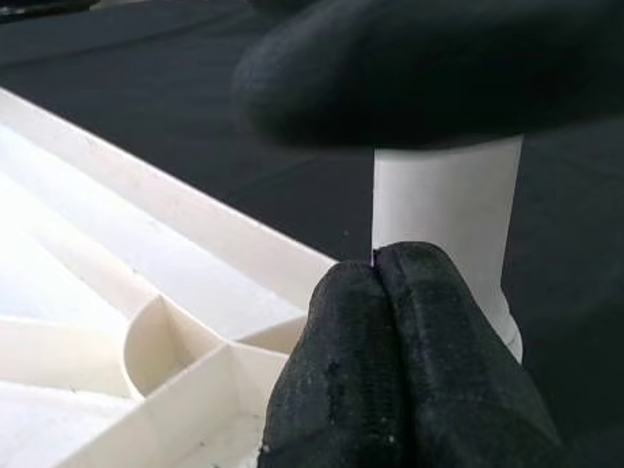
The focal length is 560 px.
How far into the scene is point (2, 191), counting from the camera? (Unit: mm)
285
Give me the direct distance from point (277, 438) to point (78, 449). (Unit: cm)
9.5
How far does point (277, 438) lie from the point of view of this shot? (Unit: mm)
62
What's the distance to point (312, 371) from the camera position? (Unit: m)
0.065
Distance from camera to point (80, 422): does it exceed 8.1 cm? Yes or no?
yes
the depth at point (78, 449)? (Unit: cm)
13.6
